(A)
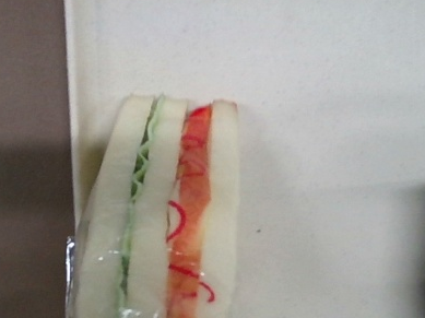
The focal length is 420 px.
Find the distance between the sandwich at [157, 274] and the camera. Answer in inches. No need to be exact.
Somewhere near 5 inches.
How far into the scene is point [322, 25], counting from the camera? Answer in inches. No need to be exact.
Maybe 8 inches.
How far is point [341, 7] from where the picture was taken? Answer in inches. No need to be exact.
I'd estimate 8 inches.
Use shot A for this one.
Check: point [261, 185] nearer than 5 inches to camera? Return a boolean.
False
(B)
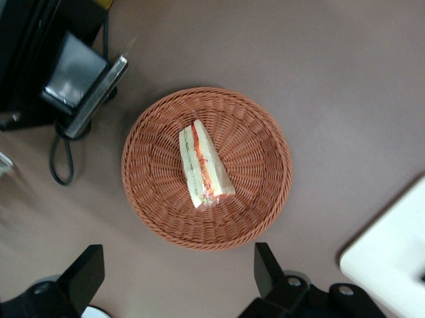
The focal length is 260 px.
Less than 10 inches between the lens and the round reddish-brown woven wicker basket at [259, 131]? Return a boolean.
False
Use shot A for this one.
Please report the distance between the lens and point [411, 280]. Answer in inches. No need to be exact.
Depth: 8 inches.
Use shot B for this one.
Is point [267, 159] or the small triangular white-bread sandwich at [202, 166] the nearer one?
The small triangular white-bread sandwich at [202, 166], by the look of it.
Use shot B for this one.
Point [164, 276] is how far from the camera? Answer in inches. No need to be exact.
22 inches.
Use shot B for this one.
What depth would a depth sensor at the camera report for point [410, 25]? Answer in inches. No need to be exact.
Roughly 17 inches.
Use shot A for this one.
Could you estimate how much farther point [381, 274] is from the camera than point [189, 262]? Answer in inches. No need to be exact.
Point [381, 274] is farther by 3 inches.
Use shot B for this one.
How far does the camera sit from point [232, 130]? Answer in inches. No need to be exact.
Its depth is about 18 inches.
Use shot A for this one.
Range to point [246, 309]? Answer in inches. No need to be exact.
8 inches or so.
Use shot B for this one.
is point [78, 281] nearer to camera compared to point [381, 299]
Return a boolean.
True
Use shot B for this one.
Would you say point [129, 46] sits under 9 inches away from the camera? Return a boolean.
False
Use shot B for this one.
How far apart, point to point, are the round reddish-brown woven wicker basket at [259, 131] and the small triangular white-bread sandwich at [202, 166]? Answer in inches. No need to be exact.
5 inches or so.
